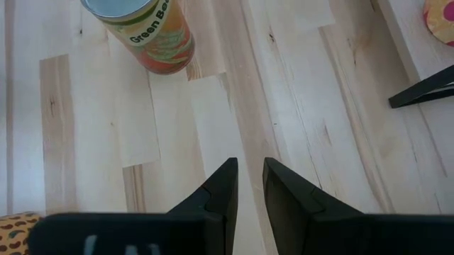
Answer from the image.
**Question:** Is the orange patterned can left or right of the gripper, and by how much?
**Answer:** Left: 0.076m.

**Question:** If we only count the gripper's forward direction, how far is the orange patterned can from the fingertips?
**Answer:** Around 0.099m.

